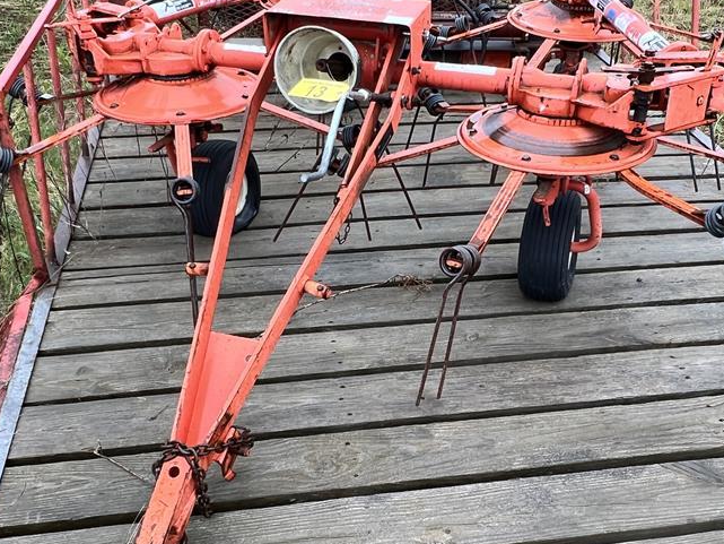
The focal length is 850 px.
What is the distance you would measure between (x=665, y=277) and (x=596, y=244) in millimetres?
344

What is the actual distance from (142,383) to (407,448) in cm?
89

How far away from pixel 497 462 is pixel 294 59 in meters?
1.37

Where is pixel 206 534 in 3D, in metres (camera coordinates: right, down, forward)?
(-0.40, 0.68, 2.21)

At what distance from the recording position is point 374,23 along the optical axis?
256 centimetres

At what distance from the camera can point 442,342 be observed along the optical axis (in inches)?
116

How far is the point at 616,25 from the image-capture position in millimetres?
3172

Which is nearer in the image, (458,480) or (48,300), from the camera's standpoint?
(458,480)

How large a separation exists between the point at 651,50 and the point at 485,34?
1.50 meters

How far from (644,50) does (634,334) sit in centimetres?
98

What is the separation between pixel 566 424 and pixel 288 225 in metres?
1.61

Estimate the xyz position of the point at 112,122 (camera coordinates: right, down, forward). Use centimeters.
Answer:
(-140, -84, 482)

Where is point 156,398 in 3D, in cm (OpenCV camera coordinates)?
(-65, 40, 268)

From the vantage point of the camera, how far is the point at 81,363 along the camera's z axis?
2846mm

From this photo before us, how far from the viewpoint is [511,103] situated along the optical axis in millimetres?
2664

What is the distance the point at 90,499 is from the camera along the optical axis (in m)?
2.32

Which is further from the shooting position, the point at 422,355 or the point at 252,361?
the point at 422,355

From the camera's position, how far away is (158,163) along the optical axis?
168 inches

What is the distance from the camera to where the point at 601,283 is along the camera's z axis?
3.27 metres

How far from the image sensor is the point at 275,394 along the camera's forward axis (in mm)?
2707

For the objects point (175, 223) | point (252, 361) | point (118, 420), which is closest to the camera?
point (252, 361)

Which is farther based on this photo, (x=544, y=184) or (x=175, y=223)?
(x=175, y=223)

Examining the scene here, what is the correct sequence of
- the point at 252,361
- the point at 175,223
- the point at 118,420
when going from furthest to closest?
the point at 175,223 > the point at 118,420 > the point at 252,361
